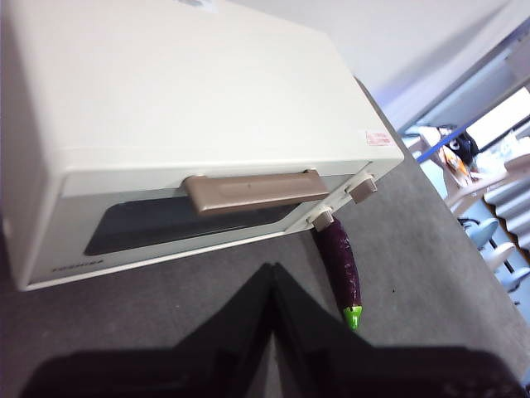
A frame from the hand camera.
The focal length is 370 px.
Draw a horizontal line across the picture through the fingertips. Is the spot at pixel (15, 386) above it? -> no
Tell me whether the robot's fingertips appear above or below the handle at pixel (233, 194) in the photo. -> below
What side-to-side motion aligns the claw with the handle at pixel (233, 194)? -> 1.1 inches left
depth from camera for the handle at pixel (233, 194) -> 10.5 inches
